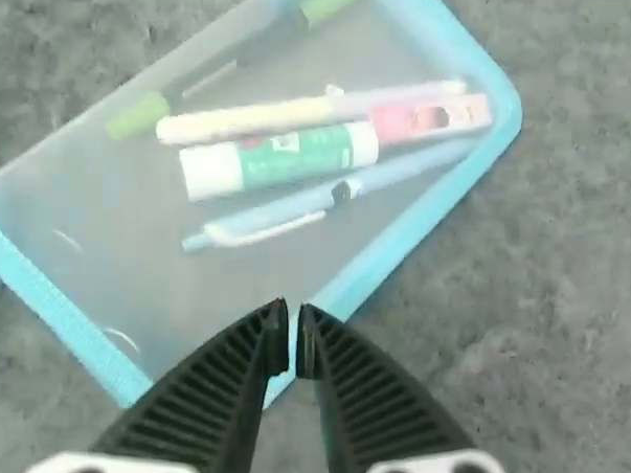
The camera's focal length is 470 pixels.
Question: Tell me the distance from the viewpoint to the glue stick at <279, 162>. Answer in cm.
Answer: 20.7

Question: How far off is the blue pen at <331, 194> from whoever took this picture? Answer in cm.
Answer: 21.5

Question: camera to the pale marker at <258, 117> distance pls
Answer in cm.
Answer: 21.5

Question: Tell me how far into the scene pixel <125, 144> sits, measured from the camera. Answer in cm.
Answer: 20.6

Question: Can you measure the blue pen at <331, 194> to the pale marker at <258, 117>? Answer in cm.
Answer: 4.7

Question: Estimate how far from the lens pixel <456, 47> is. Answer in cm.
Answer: 24.3

